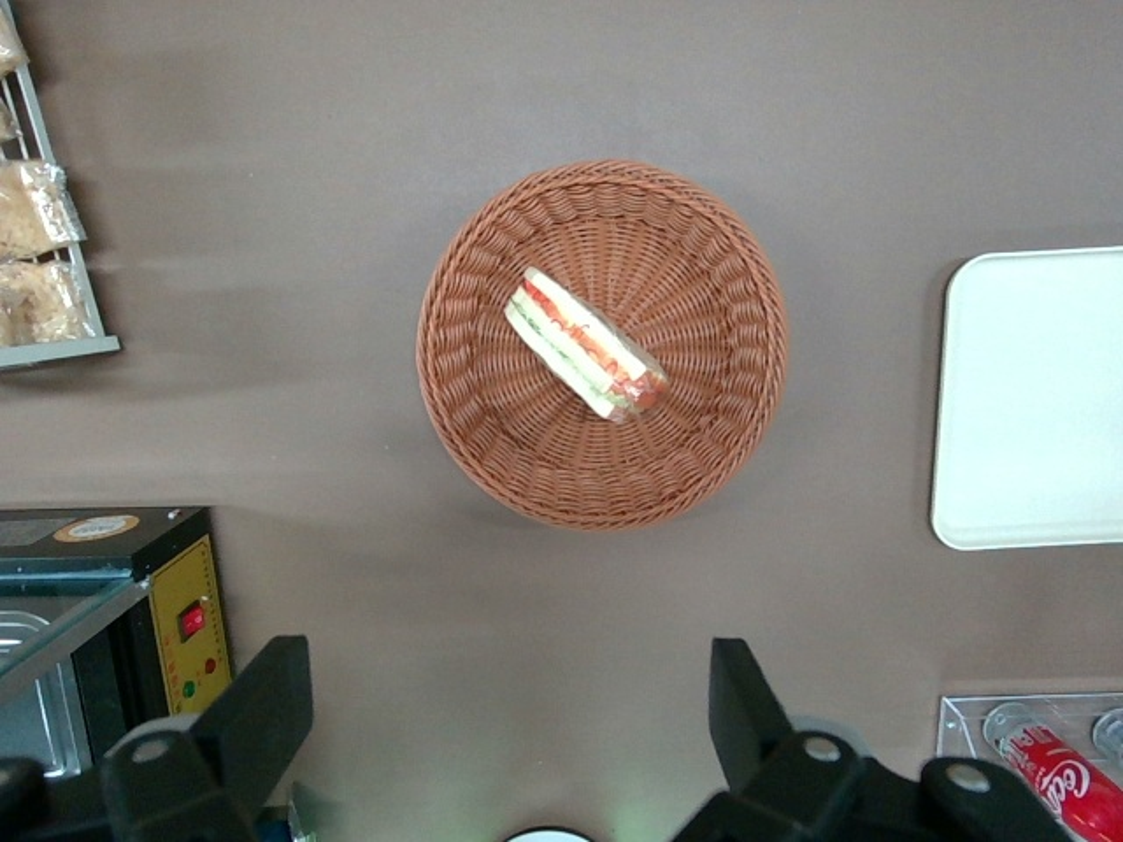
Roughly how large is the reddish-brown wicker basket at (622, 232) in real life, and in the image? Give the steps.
Actual size ~ 29.2 cm
Edges: (472, 477), (735, 214)
Apparent size = sqrt((735 - 472)**2 + (477 - 214)**2) = 372 px
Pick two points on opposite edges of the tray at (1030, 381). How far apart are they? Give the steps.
Actual size ~ 26.5 cm
Edges: (1027, 253), (1027, 546)
Apparent size = 546 - 253 = 293 px
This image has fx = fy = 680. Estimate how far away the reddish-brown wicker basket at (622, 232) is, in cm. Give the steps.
Depth = focal length * actual size / apparent size = 680 * 29.2 / 372 = 53.4 cm
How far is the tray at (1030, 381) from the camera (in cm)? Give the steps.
Depth = focal length * actual size / apparent size = 680 * 26.5 / 293 = 61.5 cm
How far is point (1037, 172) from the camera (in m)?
0.556
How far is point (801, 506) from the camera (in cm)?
62.3
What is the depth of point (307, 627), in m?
0.654
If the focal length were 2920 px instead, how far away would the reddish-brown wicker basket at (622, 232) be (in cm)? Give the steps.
Depth = focal length * actual size / apparent size = 2920 * 29.2 / 372 = 229.2 cm
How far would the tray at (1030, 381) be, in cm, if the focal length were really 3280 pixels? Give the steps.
Depth = focal length * actual size / apparent size = 3280 * 26.5 / 293 = 296.7 cm
